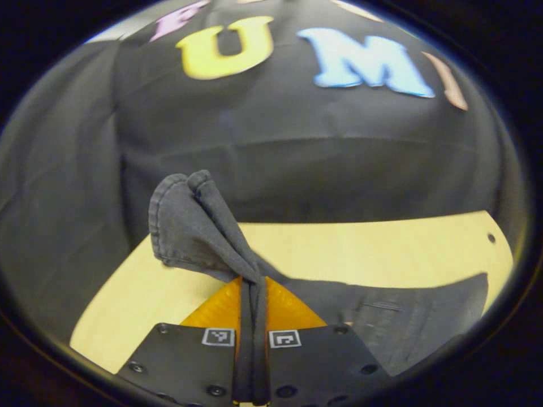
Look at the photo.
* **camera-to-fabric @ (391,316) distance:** 15.5 cm
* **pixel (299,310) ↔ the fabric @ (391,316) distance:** 19.4 cm
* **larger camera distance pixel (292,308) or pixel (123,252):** pixel (123,252)
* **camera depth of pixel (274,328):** 6.6 cm
